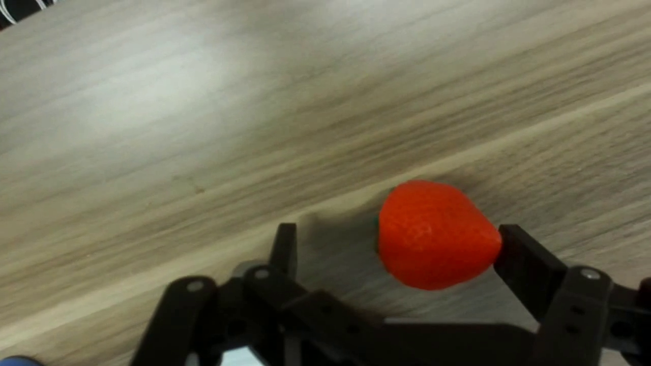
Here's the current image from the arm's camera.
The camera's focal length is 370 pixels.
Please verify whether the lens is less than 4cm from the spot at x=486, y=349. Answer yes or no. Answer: No
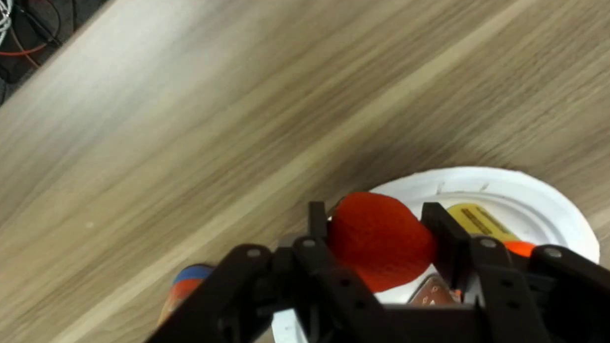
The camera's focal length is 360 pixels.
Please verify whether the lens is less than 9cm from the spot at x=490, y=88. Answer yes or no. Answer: No
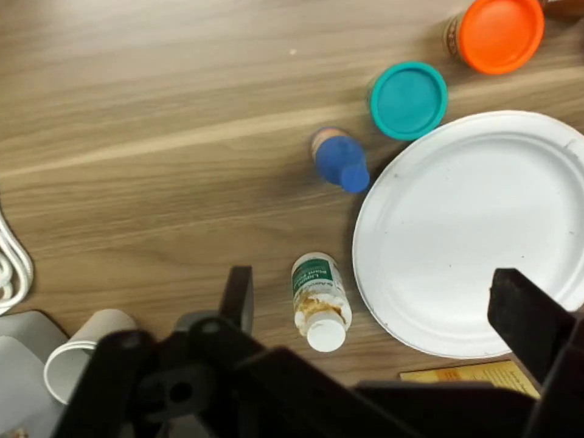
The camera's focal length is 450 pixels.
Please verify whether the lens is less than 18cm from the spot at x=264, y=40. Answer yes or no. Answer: No
